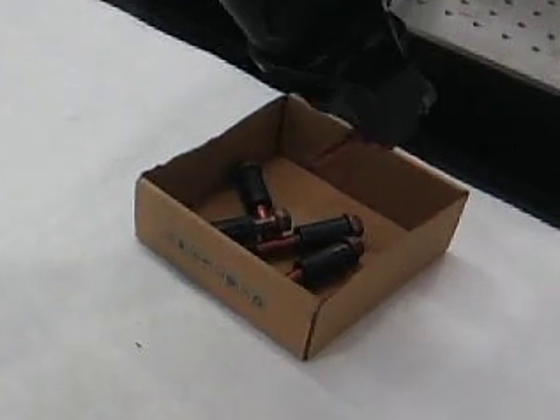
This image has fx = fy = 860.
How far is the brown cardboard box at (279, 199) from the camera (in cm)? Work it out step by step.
Actual size ≈ 16.0 cm
Edge pixels: (203, 145), (400, 286)
Size in the image = √((400 − 203)² + (286 − 145)²) = 242 px
Distance from the camera = focal length × actual size ÷ size in the image = 860 × 16.0 ÷ 242 = 56.9 cm
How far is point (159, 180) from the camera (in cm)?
55.6
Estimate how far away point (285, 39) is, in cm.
42.1
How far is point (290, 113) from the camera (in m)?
0.62
